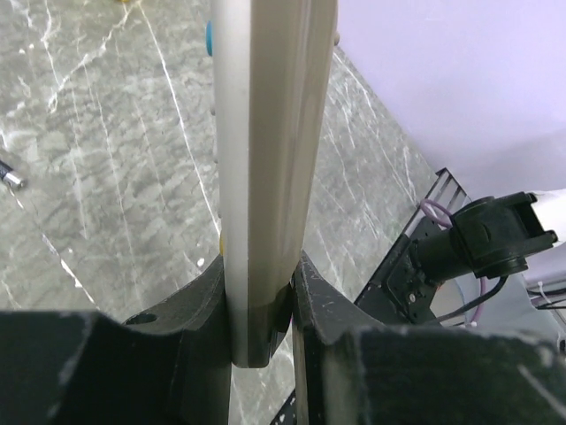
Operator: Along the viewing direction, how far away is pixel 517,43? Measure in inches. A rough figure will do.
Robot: 21 in
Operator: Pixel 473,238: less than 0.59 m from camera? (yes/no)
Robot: Yes
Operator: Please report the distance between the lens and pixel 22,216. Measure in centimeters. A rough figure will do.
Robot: 23 cm
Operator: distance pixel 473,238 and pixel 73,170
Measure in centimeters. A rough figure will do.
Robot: 40 cm
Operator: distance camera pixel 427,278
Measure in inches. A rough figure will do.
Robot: 18 in
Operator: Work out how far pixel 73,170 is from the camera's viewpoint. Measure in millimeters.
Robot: 264 mm
